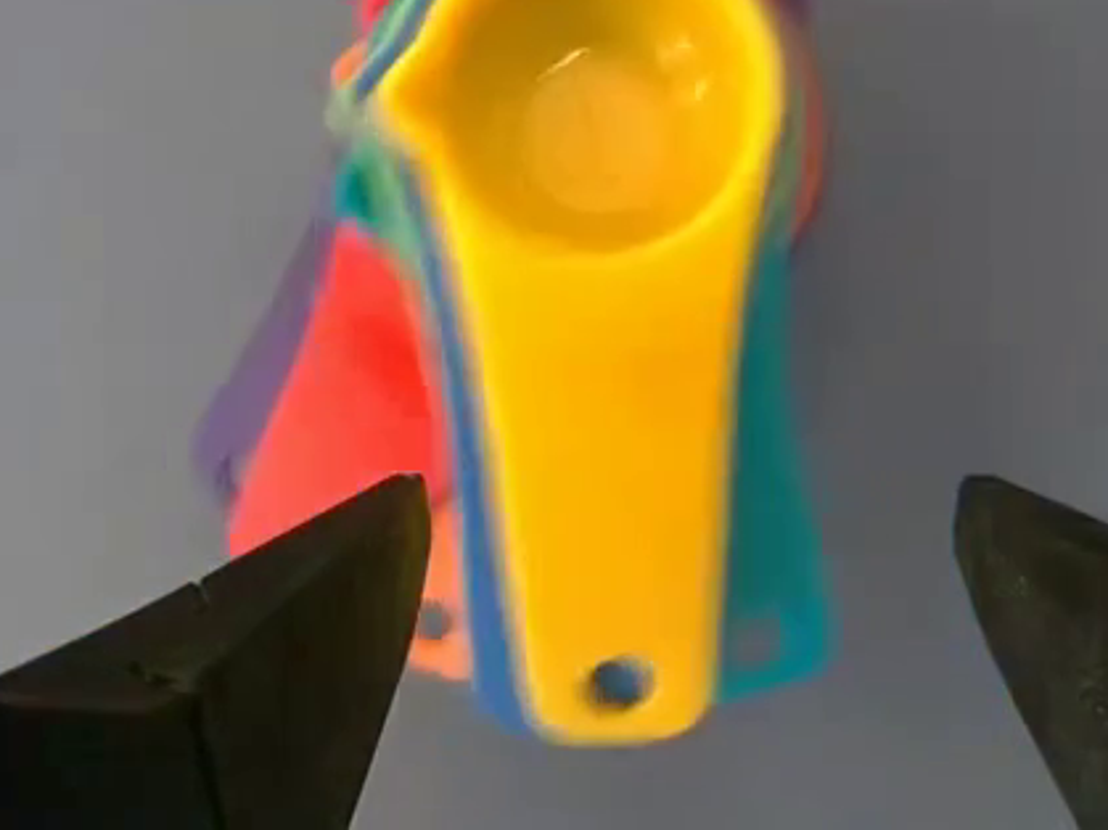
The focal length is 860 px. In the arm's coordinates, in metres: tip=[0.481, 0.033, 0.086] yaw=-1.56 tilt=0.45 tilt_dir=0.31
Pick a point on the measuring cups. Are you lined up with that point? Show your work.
Measuring cups: pixel (591, 276)
Spot straight below the gripper: (699, 510)
Error right in the image ≈ -0.014 m
Error up in the image ≈ 0.030 m
Image right, in the arm's axes = (cos(yaw), sin(yaw)) = (cos(-1.56), sin(-1.56)) = (0.011, -1.000)
Image up, in the arm's axes = (-sin(yaw), cos(yaw)) = (1.000, 0.011)
Move = error right · image right + error up · image up = -0.014 · (0.011, -1.000) + 0.030 · (1.000, 0.011) = (0.030, 0.014) m
Target = tip + move = (0.481, 0.033) + (0.030, 0.014) = (0.511, 0.047) m
Length of the move = √(0.030² + 0.014²) = 0.033 m
Lined up (within 0.02 m)? 0.033 ≥ 0.02, so no
